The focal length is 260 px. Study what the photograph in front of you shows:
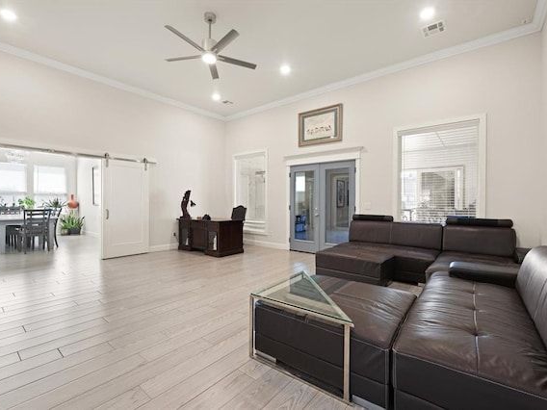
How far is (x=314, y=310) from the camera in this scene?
1.78 metres

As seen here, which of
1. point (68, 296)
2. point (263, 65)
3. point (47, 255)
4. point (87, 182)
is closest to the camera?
point (68, 296)

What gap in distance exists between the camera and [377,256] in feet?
12.4

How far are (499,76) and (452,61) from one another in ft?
2.50

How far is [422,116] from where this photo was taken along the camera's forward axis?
4743 mm

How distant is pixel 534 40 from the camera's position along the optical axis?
149 inches

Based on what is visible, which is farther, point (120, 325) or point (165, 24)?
point (165, 24)

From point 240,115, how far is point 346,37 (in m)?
4.12

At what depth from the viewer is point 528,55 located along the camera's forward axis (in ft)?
12.6

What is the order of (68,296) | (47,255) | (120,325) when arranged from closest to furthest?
(120,325), (68,296), (47,255)

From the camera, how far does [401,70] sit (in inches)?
195

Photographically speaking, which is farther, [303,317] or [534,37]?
[534,37]

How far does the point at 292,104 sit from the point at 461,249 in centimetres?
478

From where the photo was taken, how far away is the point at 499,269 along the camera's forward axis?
249cm

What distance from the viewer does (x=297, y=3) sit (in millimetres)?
3438

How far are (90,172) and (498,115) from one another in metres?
11.8

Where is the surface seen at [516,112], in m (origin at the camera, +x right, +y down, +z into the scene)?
(3.68, -1.41, 3.93)

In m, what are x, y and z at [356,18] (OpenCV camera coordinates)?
(1.18, -2.63, 3.71)

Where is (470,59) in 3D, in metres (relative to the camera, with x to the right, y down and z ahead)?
(3.23, -2.39, 4.27)

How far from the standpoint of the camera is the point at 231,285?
391cm

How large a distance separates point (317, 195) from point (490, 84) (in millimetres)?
3612

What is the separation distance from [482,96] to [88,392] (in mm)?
5975
